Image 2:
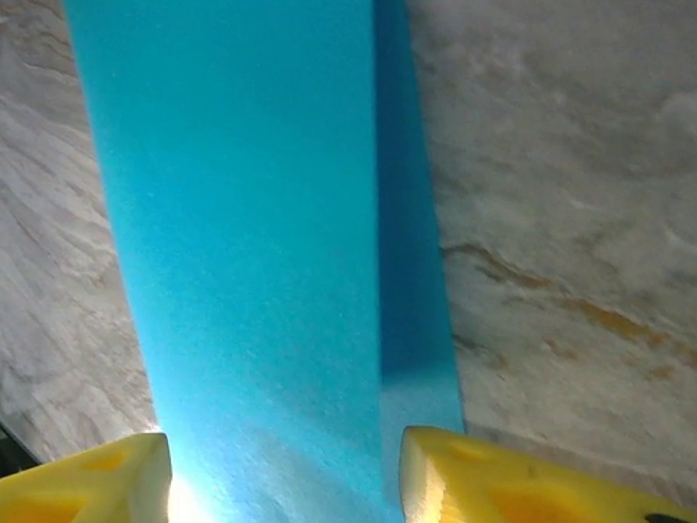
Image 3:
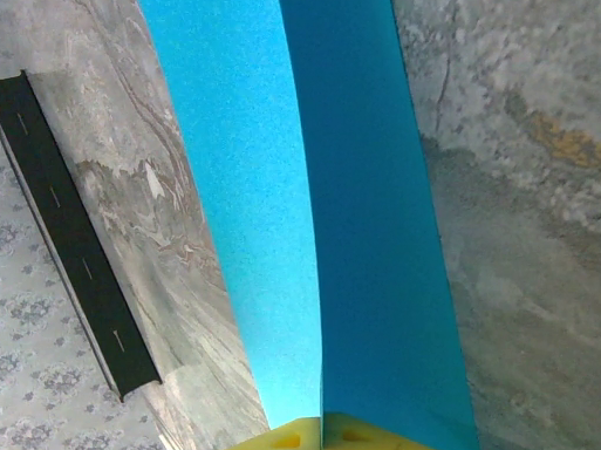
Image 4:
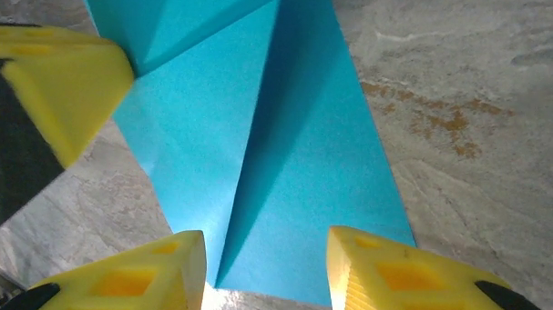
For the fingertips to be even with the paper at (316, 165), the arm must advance twenty millimetres.
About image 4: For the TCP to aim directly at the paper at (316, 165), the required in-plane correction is fifteen millimetres right and eleven millimetres up.
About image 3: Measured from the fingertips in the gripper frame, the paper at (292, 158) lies six millimetres left, fifty-two millimetres up and twenty-one millimetres forward.
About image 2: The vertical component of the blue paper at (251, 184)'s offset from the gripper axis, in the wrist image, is thirty-three millimetres up.
